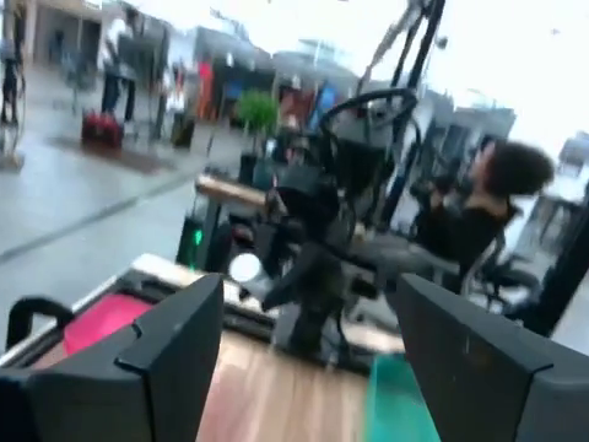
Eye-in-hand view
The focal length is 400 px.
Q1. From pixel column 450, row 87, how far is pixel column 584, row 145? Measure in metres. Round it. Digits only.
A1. 1.5

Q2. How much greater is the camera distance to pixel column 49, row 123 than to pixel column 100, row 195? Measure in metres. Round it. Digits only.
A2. 1.7

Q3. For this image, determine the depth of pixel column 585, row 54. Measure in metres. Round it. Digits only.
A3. 4.1

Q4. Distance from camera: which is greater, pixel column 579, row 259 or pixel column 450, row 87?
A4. pixel column 450, row 87

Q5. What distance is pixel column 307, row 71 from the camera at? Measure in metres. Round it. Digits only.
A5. 4.5

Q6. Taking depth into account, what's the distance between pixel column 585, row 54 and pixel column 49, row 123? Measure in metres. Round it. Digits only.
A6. 6.5

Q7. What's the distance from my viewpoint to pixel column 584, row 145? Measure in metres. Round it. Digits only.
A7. 4.3

